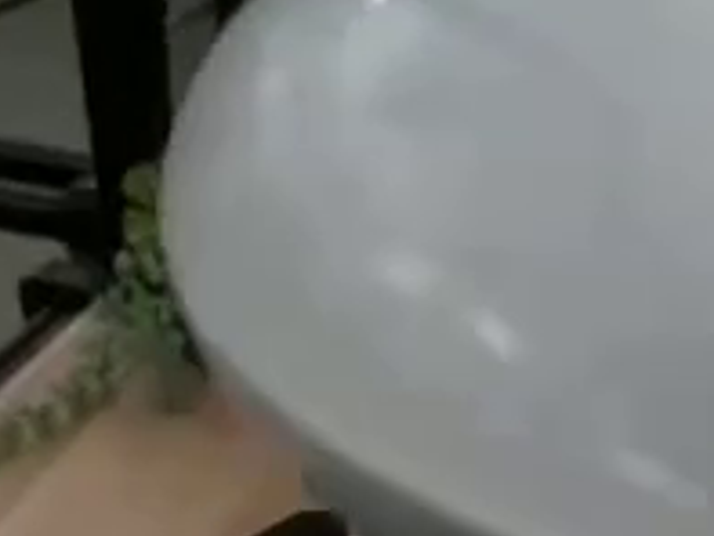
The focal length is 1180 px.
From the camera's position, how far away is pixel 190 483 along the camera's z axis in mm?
526

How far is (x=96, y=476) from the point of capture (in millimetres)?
533

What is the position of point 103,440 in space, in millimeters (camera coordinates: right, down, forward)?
(-109, 78, 553)

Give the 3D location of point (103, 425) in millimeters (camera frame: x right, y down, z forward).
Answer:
(-111, 73, 564)

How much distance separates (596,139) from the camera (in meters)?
0.074

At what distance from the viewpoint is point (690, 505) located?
0.058m

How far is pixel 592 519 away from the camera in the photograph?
5.8 cm

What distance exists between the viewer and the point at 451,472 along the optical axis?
2.44 inches

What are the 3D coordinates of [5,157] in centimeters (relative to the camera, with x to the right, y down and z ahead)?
(-20.4, -6.4, 76.8)

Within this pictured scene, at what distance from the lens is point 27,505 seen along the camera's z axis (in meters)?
0.519

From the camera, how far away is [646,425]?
6.1cm

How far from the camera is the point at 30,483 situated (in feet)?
1.740
